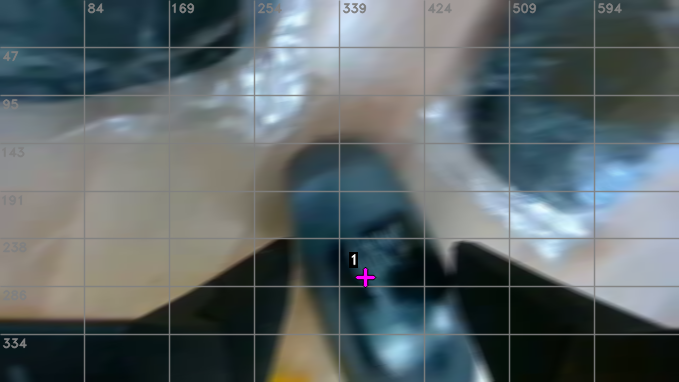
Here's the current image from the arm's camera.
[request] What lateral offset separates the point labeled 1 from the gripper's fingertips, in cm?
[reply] left by 0.4 centimetres
